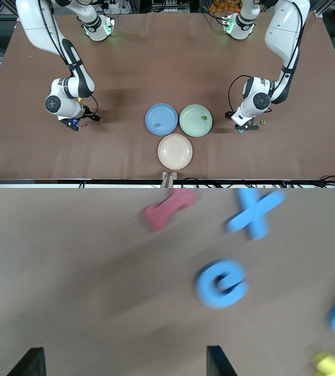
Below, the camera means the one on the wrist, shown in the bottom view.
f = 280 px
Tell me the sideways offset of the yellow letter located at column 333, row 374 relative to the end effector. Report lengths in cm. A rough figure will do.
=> right by 15
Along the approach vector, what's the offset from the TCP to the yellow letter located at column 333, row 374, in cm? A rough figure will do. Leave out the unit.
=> 3
